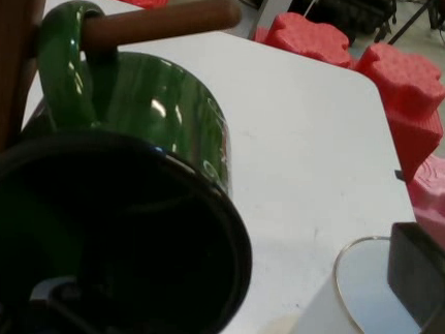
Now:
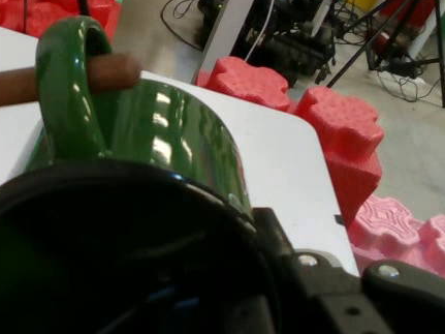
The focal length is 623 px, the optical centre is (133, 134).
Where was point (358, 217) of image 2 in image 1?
[417, 177]
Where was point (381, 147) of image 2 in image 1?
[443, 106]
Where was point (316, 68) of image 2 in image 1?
[376, 26]
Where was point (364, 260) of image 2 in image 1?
[422, 220]
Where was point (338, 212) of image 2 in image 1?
[398, 168]
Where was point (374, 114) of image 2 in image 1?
[437, 72]
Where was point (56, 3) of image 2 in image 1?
out of view
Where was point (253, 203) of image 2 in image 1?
[313, 157]
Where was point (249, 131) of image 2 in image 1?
[309, 87]
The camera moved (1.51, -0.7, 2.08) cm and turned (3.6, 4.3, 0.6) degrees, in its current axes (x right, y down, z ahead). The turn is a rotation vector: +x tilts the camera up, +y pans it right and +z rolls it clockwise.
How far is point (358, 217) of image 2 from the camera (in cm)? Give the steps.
In image 1: (417, 177)
Lens distortion: small
With the camera's turn undone = (417, 177) rotated by (-3.6, -4.3, -0.6) degrees = (364, 212)
Parallax in x = 364 - 358 = 6 px, too small to triangulate
Estimated depth ~ 106.0 cm
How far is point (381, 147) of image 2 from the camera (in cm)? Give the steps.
In image 1: (443, 106)
Lens distortion: small
With the camera's turn undone = (443, 106) rotated by (-3.6, -4.3, -0.6) degrees = (386, 143)
Parallax in x = 386 - 381 = 5 px, too small to triangulate
Estimated depth ~ 219.7 cm
